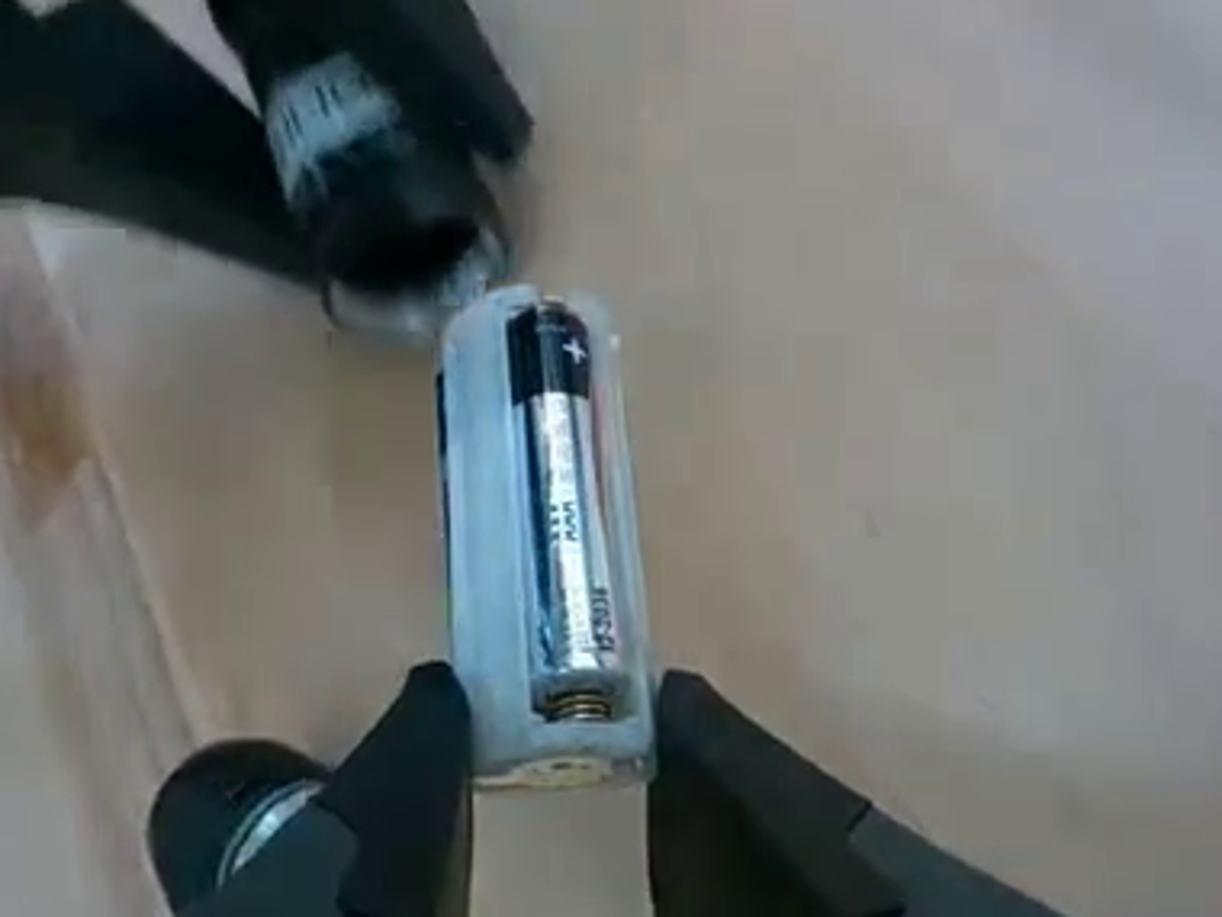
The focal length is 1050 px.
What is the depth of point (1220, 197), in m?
0.10
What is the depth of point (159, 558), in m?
0.21
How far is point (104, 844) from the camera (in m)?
0.20
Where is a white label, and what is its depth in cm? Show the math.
Pixel: (332, 104)
Edges: (272, 147), (371, 81)
Apparent span = √((371 - 272)² + (147 - 81)²) = 119 px
Physical span ≈ 1.7 cm
Depth = focal length × physical span / apparent span = 1050 × 1.7 / 119 = 15.0 cm
